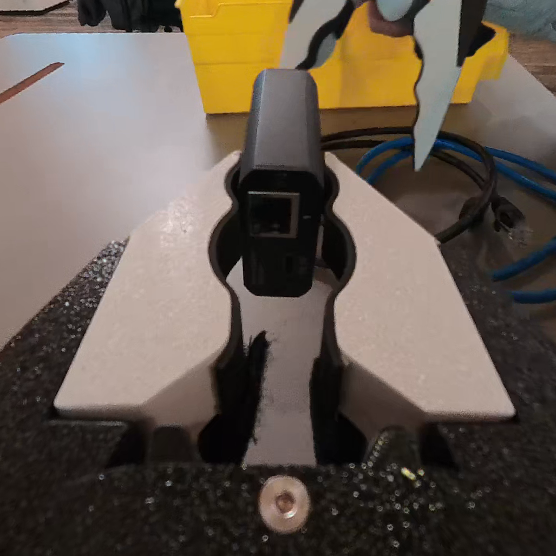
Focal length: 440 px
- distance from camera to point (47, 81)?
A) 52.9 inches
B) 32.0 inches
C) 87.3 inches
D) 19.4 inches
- D
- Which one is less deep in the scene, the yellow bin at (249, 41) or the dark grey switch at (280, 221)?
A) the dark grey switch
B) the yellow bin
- A
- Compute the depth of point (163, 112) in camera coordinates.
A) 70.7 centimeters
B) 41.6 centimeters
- B
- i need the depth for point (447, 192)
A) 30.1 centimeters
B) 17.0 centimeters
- A
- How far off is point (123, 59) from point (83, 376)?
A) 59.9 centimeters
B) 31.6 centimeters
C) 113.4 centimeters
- A
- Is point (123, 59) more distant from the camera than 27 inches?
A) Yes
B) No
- B
